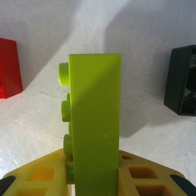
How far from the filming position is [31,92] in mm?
100

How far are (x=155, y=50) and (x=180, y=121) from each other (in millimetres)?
47

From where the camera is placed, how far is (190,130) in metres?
0.103

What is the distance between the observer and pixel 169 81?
0.293ft

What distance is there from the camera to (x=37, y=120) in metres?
0.105

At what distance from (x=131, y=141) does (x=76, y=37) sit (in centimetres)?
7.4

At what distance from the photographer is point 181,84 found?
0.075 m

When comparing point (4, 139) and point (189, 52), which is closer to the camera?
point (189, 52)

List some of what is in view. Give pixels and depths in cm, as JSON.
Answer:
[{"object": "lime lego", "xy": [93, 110], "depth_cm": 6.1}]

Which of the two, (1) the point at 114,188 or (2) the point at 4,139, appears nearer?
(1) the point at 114,188

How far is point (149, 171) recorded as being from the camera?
6.9 cm

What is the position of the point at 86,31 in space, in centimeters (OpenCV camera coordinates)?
(-0.6, -3.8, 9.1)

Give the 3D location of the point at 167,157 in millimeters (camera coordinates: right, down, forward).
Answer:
(46, 39, 108)

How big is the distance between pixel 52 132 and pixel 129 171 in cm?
5.8

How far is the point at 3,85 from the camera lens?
0.267 ft

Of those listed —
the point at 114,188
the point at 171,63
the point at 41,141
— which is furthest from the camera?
the point at 41,141

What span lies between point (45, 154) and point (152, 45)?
0.098 m

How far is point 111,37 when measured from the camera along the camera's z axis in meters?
0.091
